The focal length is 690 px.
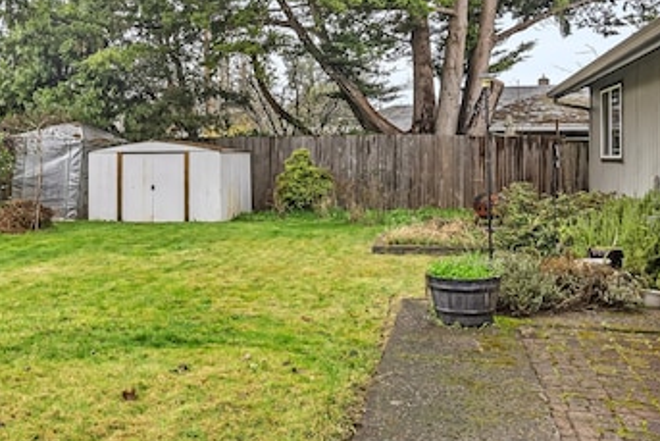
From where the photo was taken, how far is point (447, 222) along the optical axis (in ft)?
35.8

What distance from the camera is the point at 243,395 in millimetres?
3516

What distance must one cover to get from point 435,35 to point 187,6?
6785 millimetres

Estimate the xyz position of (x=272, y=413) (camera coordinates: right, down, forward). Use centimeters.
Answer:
(-28, 89, 329)

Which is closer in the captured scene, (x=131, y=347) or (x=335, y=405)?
(x=335, y=405)

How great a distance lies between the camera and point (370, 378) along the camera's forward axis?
3840 mm

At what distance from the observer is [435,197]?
47.1 feet

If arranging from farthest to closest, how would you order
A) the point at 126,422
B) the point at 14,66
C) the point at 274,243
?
the point at 14,66 → the point at 274,243 → the point at 126,422

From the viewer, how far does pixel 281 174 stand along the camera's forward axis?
46.2ft

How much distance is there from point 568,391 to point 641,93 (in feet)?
20.7

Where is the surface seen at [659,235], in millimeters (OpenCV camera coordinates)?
(2752, 107, 6163)

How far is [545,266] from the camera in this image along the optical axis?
237 inches

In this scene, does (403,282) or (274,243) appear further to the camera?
(274,243)

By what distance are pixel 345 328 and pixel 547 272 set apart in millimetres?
1868

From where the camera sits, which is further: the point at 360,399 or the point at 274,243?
the point at 274,243

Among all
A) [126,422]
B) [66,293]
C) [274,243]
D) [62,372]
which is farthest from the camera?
[274,243]

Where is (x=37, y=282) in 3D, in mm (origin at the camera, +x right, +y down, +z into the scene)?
(-2881, 609, 6580)

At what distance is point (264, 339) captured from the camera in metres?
4.59

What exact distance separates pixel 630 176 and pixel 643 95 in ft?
4.28

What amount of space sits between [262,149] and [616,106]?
697cm

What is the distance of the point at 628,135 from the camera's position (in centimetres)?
962

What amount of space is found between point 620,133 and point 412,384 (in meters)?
7.73

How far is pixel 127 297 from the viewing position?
5.88 meters
